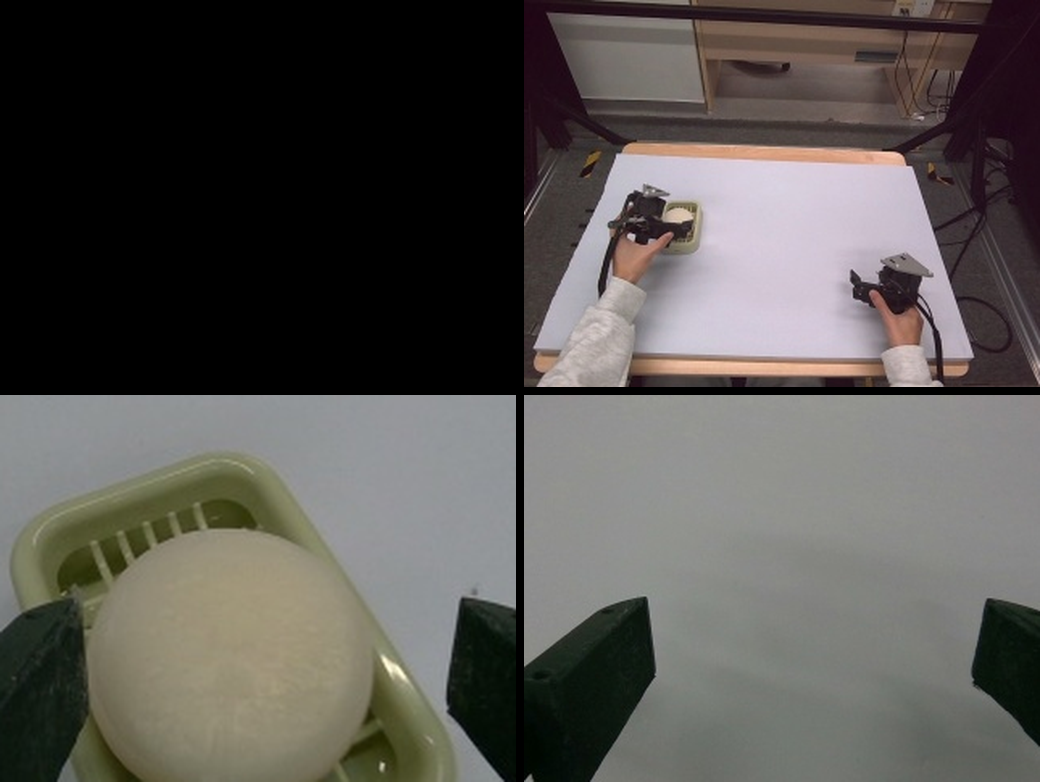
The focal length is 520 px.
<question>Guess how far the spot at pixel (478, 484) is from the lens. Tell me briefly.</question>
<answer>Roughly 20.8 centimeters.</answer>
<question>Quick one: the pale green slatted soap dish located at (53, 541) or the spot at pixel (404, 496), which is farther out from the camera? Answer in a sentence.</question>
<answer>My answer is the spot at pixel (404, 496).</answer>
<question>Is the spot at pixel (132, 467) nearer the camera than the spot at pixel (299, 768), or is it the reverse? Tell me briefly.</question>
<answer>The spot at pixel (299, 768), it seems.</answer>
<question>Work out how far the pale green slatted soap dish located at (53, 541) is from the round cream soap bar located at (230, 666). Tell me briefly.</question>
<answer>Best guess: 7.0 centimeters.</answer>
